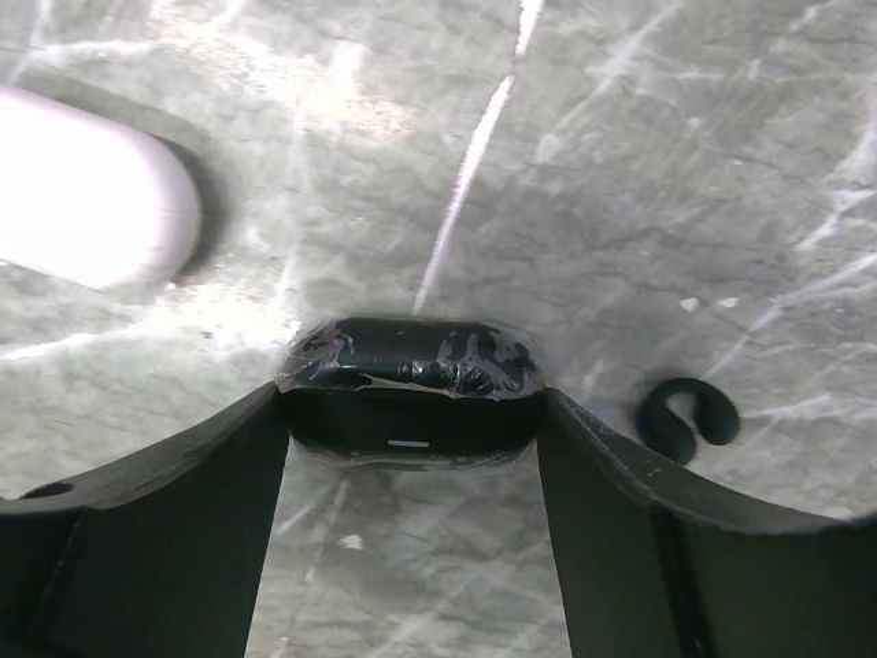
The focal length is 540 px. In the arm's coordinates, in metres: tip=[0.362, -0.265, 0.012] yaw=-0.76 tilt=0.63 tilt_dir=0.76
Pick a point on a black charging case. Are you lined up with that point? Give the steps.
Black charging case: pixel (409, 373)
Going straight down, the gripper lands at: (415, 396)
Error right in the image ≈ -0.001 m
Error up in the image ≈ 0.014 m
Image right, in the arm's axes = (cos(yaw), sin(yaw)) = (cos(-0.76), sin(-0.76)) = (0.725, -0.689)
Image up, in the arm's axes = (-sin(yaw), cos(yaw)) = (0.689, 0.725)
Move = error right × image right + error up × image up = -0.001 × (0.725, -0.689) + 0.014 × (0.689, 0.725) = (0.009, 0.011) m
Target = tip + move = (0.362, -0.265) + (0.009, 0.011) = (0.371, -0.254) m
Length of the move = √(0.009² + 0.011²) = 0.014 m
Lined up (within 0.02 m)? 0.014 < 0.02, so yes
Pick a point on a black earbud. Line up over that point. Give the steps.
Black earbud: pixel (688, 418)
Going straight down, the gripper lands at: (415, 396)
Error right in the image ≈ 0.077 m
Error up in the image ≈ -0.005 m
Image right, in the arm's axes = (cos(yaw), sin(yaw)) = (cos(-0.76), sin(-0.76)) = (0.725, -0.689)
Image up, in the arm's axes = (-sin(yaw), cos(yaw)) = (0.689, 0.725)
Move = error right × image right + error up × image up = 0.077 × (0.725, -0.689) + (-0.005) × (0.689, 0.725) = (0.052, -0.057) m
Target = tip + move = (0.362, -0.265) + (0.052, -0.057) = (0.414, -0.322) m
Length of the move = √(0.052² + (-0.057)²) = 0.077 m
Lined up before moving (within 0.02 m)? 0.077 ≥ 0.02, so no
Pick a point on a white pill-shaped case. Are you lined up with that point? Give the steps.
White pill-shaped case: pixel (85, 192)
Going straight down, the gripper lands at: (415, 396)
Error right in the image ≈ -0.072 m
Error up in the image ≈ 0.054 m
Image right, in the arm's axes = (cos(yaw), sin(yaw)) = (cos(-0.76), sin(-0.76)) = (0.725, -0.689)
Image up, in the arm's axes = (-sin(yaw), cos(yaw)) = (0.689, 0.725)
Move = error right × image right + error up × image up = -0.072 × (0.725, -0.689) + 0.054 × (0.689, 0.725) = (-0.015, 0.089) m
Target = tip + move = (0.362, -0.265) + (-0.015, 0.089) = (0.347, -0.176) m
Length of the move = √((-0.015)² + 0.089²) = 0.090 m
Lined up (within 0.02 m)? 0.090 ≥ 0.02, so no
